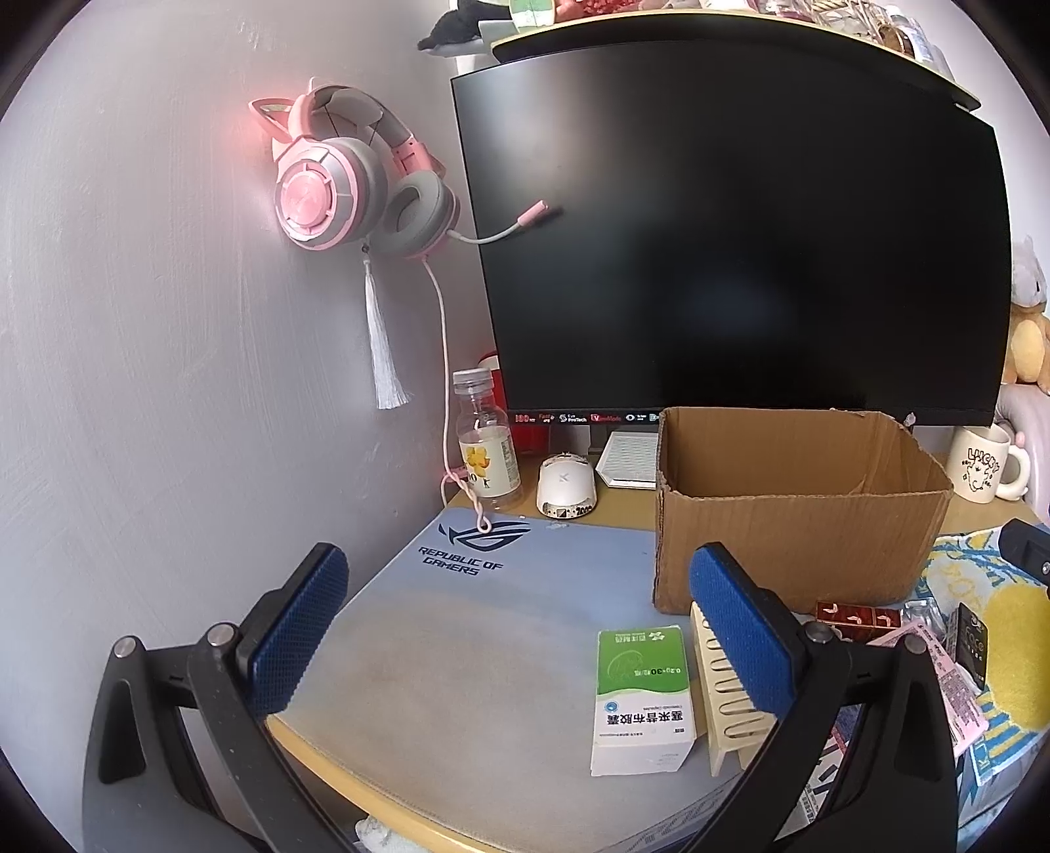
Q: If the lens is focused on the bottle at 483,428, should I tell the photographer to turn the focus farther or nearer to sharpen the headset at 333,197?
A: nearer
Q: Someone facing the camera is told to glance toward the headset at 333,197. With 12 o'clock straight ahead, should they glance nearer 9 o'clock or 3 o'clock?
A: 3 o'clock
